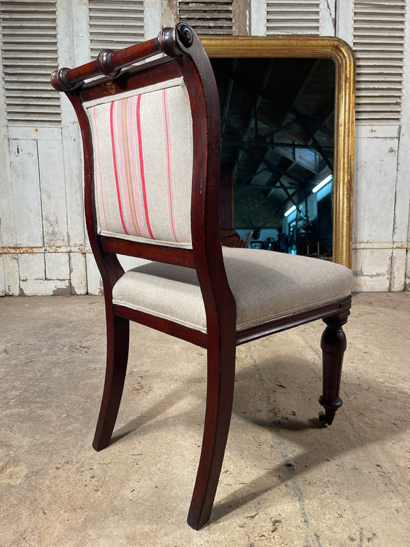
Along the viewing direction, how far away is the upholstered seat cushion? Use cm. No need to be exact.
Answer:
131
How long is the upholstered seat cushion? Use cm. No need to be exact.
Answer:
51
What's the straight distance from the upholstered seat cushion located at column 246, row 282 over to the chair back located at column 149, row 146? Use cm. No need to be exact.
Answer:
33
